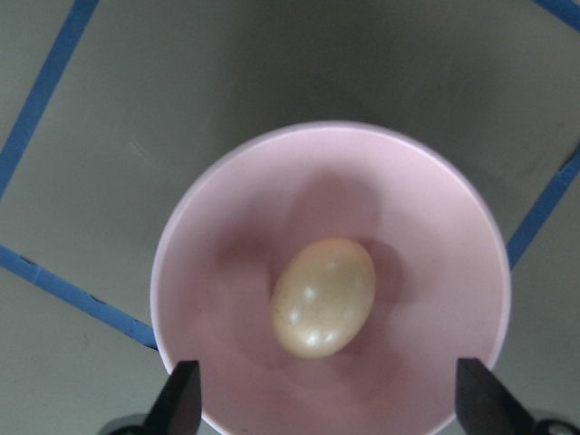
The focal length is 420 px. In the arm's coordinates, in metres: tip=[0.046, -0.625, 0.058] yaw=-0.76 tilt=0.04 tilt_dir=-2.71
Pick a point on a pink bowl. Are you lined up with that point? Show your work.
Pink bowl: at (304, 183)
Going straight down, the gripper lands at: (322, 345)
Error right in the image ≈ -0.007 m
Error up in the image ≈ 0.069 m
Image right, in the arm's axes = (cos(yaw), sin(yaw)) = (cos(-0.76), sin(-0.76)) = (0.725, -0.689)
Image up, in the arm's axes = (-sin(yaw), cos(yaw)) = (0.689, 0.725)
Move = error right × image right + error up × image up = -0.007 × (0.725, -0.689) + 0.069 × (0.689, 0.725) = (0.042, 0.055) m
Goal = tip + move = (0.046, -0.625) + (0.042, 0.055) = (0.088, -0.570) m
Distance to move = √(0.042² + 0.055²) = 0.069 m
Lined up (within 0.02 m)? 0.069 ≥ 0.02, so no
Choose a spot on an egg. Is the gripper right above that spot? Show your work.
Egg: at (323, 296)
Going straight down, the gripper lands at: (322, 345)
Error right in the image ≈ 0.000 m
Error up in the image ≈ 0.022 m
Image right, in the arm's axes = (cos(yaw), sin(yaw)) = (cos(-0.76), sin(-0.76)) = (0.725, -0.689)
Image up, in the arm's axes = (-sin(yaw), cos(yaw)) = (0.689, 0.725)
Move = error right × image right + error up × image up = 0.000 × (0.725, -0.689) + 0.022 × (0.689, 0.725) = (0.015, 0.016) m
Goal = tip + move = (0.046, -0.625) + (0.015, 0.016) = (0.061, -0.609) m
Distance to move = √(0.015² + 0.016²) = 0.022 m
Lined up (within 0.02 m)? 0.022 ≥ 0.02, so no
